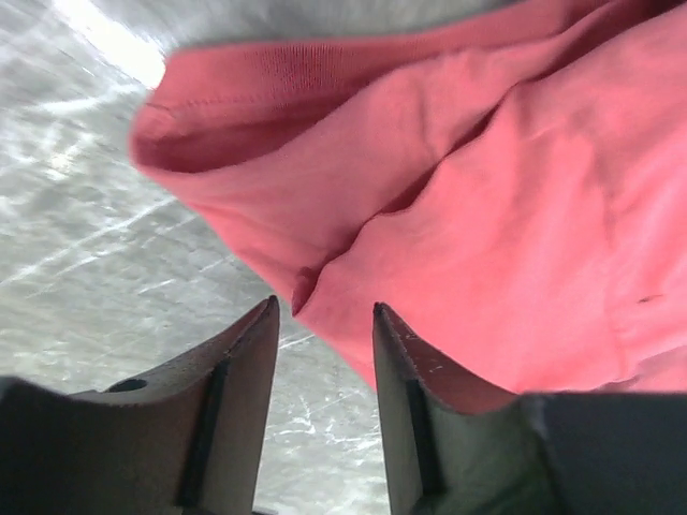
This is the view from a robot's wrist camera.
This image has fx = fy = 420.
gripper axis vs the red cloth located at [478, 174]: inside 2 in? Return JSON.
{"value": false}

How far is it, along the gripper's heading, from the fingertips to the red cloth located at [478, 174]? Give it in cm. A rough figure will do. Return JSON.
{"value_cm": 6}

